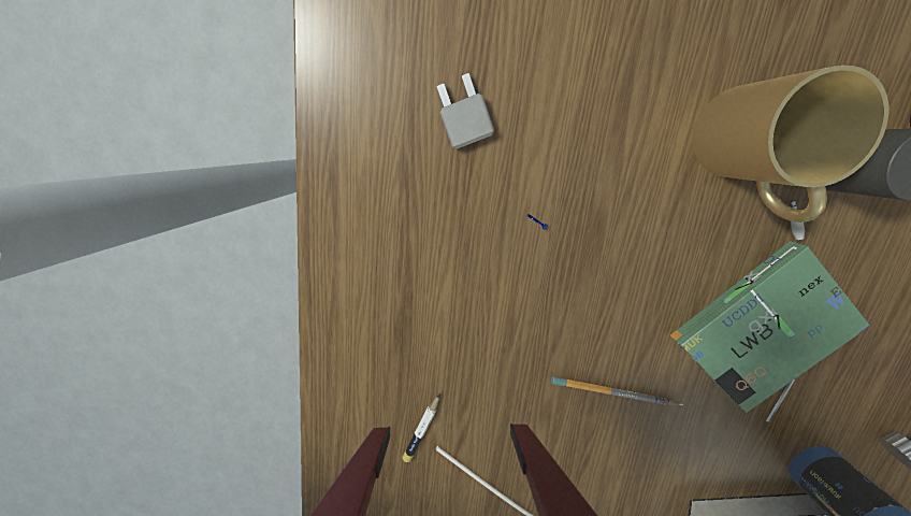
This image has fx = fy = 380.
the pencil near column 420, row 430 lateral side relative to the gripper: Left
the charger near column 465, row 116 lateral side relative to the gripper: Right
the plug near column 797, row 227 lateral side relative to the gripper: Right
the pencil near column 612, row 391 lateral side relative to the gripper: Right
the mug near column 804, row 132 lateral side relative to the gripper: Right
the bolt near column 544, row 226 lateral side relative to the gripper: Right
